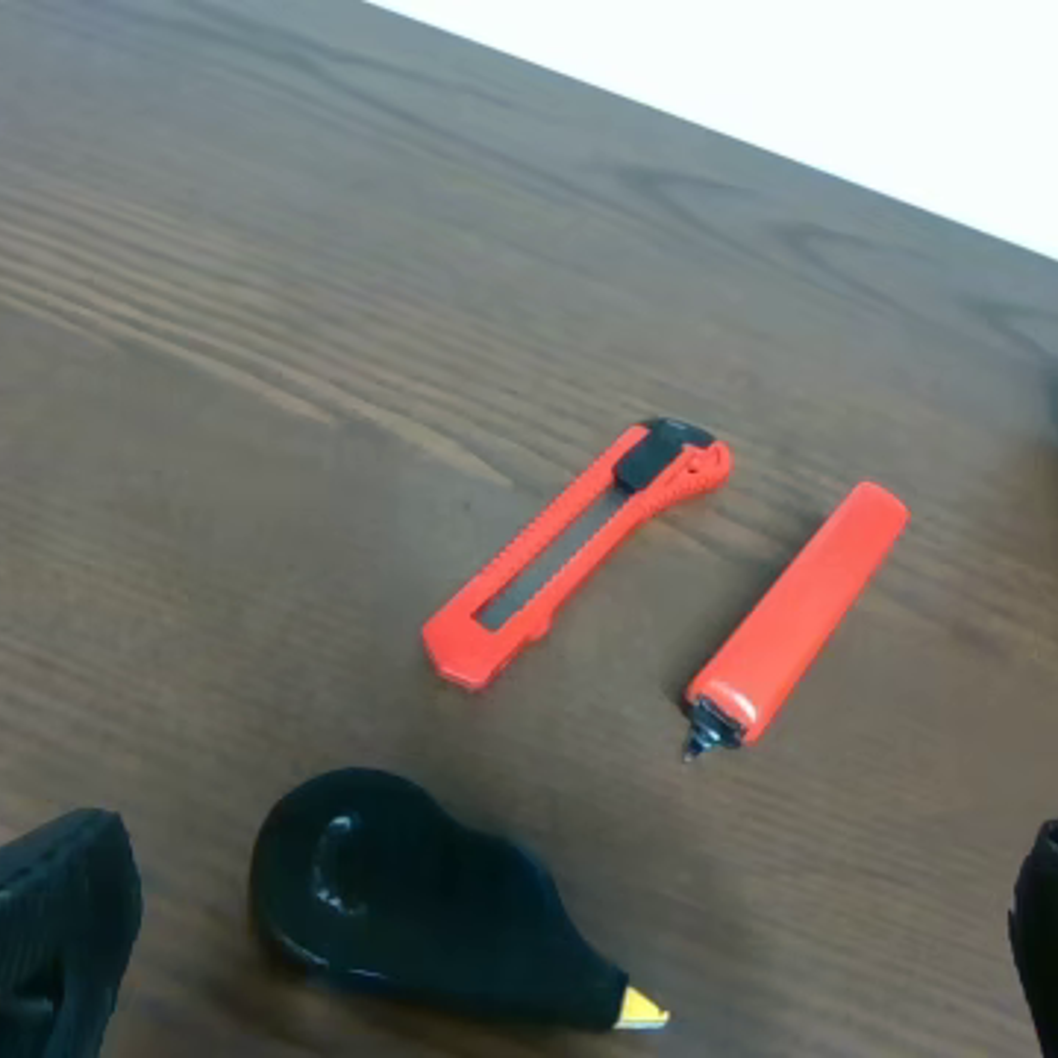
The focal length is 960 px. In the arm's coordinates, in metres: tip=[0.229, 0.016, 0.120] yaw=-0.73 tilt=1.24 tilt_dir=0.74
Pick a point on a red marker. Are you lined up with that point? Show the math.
Red marker: at (750, 674)
Going straight down, the gripper lands: below the image
Error right in the image ≈ 0.078 m
Error up in the image ≈ 0.109 m
Image right, in the arm's axes = (cos(yaw), sin(yaw)) = (cos(-0.73), sin(-0.73)) = (0.745, -0.667)
Image up, in the arm's axes = (-sin(yaw), cos(yaw)) = (0.667, 0.745)
Move = error right · image right + error up · image up = 0.078 · (0.745, -0.667) + 0.109 · (0.667, 0.745) = (0.131, 0.029) m
Target = tip + move = (0.229, 0.016) + (0.131, 0.029) = (0.360, 0.045) m
Length of the move = √(0.131² + 0.029²) = 0.134 m
Lined up (within 0.02 m)? 0.134 ≥ 0.02, so no
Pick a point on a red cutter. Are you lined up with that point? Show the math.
Red cutter: at (665, 465)
Going straight down, the gripper lands: below the image
Error right in the image ≈ 0.065 m
Error up in the image ≈ 0.200 m
Image right, in the arm's axes = (cos(yaw), sin(yaw)) = (cos(-0.73), sin(-0.73)) = (0.745, -0.667)
Image up, in the arm's axes = (-sin(yaw), cos(yaw)) = (0.667, 0.745)
Move = error right · image right + error up · image up = 0.065 · (0.745, -0.667) + 0.200 · (0.667, 0.745) = (0.182, 0.106) m
Target = tip + move = (0.229, 0.016) + (0.182, 0.106) = (0.411, 0.122) m
Length of the move = √(0.182² + 0.106²) = 0.211 m
Lined up (within 0.02 m)? 0.211 ≥ 0.02, so no
